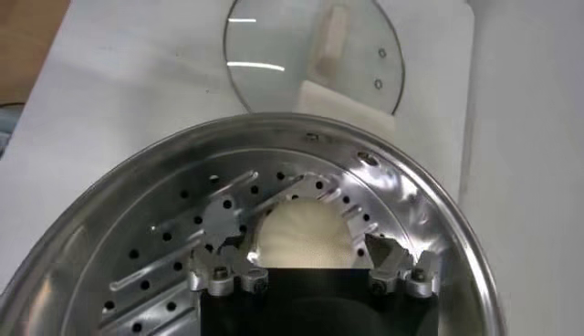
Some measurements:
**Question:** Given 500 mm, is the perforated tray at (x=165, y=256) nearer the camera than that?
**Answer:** yep

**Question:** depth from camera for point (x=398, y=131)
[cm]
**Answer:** Point (x=398, y=131) sits about 46.1 cm away.

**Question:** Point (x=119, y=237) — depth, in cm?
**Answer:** Maybe 20.7 cm.

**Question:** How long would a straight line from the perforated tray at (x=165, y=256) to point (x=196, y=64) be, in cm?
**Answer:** About 27.4 cm apart.

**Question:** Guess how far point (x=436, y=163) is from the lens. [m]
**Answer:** Roughly 0.471 m.

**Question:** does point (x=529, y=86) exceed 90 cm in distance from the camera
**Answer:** nope

